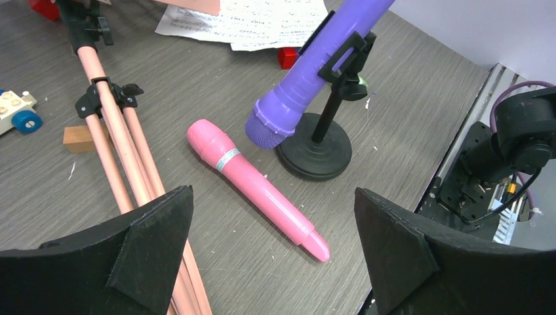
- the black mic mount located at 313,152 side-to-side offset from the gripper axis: Right 52 mm
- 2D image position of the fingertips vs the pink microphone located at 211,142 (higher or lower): Lower
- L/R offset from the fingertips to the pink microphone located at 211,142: Left 80 mm
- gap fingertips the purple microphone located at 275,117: 164 mm
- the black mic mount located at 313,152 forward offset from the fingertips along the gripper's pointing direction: 178 mm
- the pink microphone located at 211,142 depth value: 352 mm
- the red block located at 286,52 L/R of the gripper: Right
